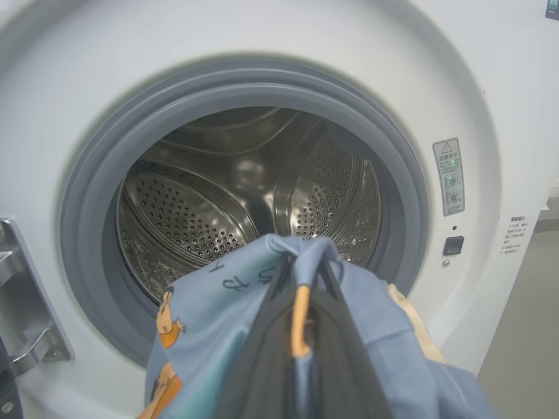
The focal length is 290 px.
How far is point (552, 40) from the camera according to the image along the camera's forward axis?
197mm

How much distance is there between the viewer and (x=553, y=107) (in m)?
0.220

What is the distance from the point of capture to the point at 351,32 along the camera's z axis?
0.610ft

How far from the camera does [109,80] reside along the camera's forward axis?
181 millimetres

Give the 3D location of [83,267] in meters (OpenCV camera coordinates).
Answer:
(-0.146, 0.044, 0.227)

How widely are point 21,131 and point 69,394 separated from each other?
23.7 cm

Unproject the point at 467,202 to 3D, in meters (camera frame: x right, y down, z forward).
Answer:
(0.188, -0.007, 0.265)

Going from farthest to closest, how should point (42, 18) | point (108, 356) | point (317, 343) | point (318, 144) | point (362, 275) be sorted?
1. point (318, 144)
2. point (108, 356)
3. point (42, 18)
4. point (362, 275)
5. point (317, 343)

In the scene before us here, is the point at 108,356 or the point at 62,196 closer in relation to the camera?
the point at 62,196

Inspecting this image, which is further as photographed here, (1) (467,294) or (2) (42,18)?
(1) (467,294)

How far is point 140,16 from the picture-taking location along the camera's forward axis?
167 mm

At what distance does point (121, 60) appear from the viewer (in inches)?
6.96

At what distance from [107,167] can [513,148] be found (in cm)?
32.7

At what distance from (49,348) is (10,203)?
0.127m

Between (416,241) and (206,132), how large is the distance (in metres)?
0.368

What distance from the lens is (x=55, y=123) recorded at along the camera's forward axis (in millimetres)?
186

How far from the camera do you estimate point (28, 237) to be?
0.213m

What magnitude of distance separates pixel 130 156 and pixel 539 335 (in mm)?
1006

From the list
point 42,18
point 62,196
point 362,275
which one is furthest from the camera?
point 62,196

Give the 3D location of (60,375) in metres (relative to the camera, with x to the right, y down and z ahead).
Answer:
(-0.193, 0.147, 0.266)

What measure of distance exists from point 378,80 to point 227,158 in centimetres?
35.7

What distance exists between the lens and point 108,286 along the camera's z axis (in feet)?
0.785

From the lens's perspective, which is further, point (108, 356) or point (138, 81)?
point (108, 356)
